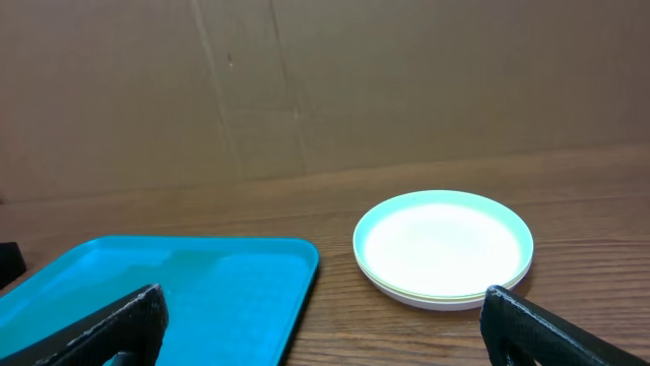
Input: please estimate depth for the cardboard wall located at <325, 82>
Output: 22.9 inches
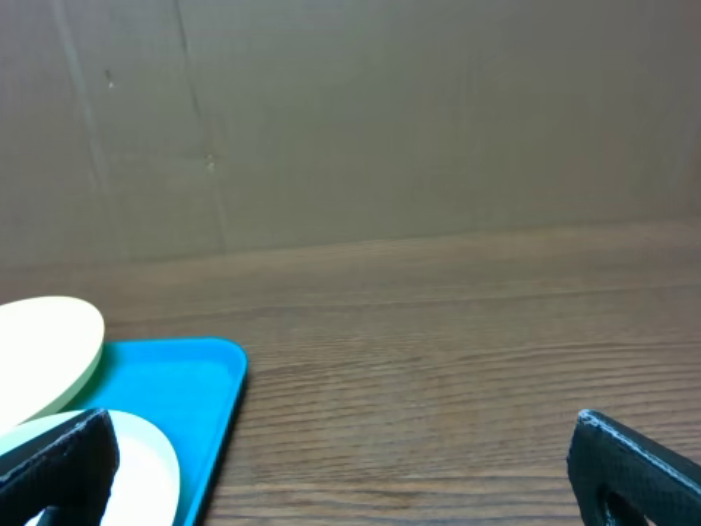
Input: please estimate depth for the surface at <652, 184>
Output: 23.9 inches
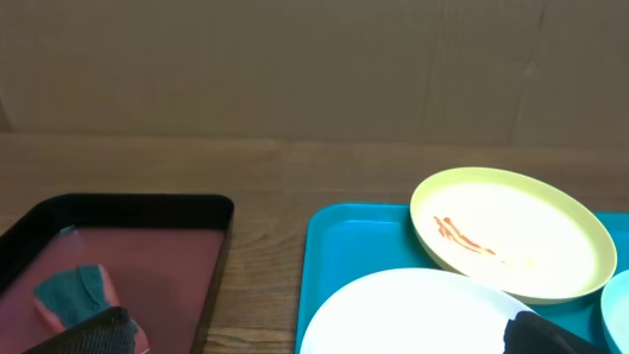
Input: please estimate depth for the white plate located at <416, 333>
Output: 11.1 inches
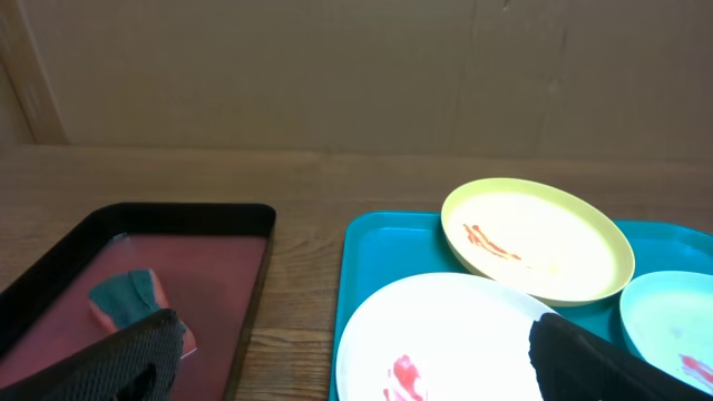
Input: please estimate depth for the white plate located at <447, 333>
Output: 11.4 inches
